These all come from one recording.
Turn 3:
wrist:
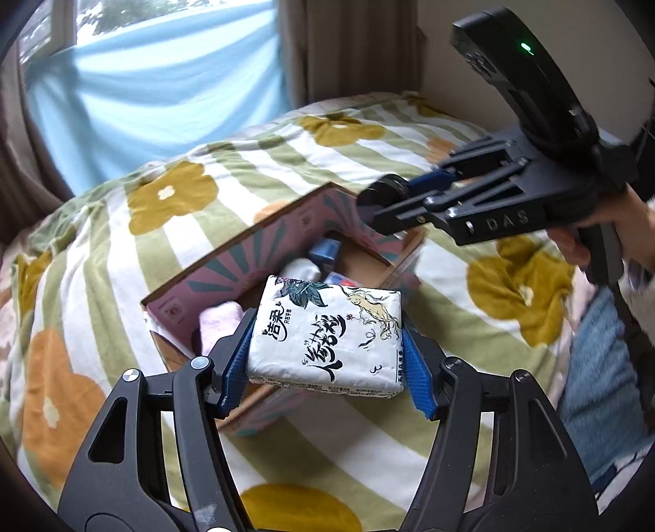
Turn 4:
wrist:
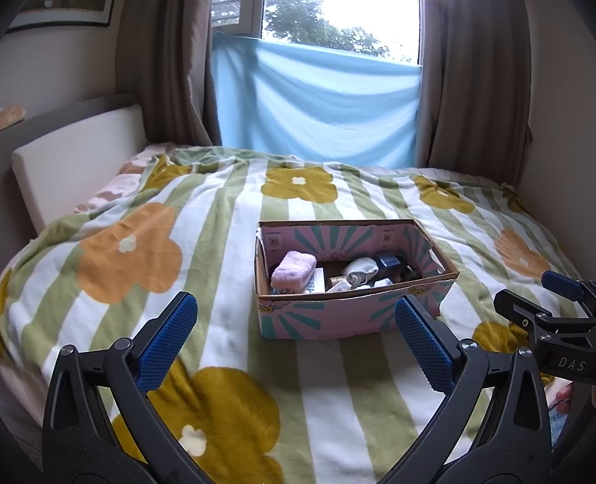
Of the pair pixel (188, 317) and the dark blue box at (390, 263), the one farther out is the dark blue box at (390, 263).
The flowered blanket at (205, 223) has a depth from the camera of 51.1 centimeters.
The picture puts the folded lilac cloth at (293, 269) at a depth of 36.3 centimeters.
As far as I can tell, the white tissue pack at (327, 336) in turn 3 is 9.4 centimeters from the camera.
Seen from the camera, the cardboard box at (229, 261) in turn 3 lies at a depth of 30.3 centimeters.
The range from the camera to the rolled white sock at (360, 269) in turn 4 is 40.5 centimeters.
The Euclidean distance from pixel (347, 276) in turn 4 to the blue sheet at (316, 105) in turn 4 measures 97.2 centimeters.
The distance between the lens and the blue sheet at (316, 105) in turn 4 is 103.6 centimeters.
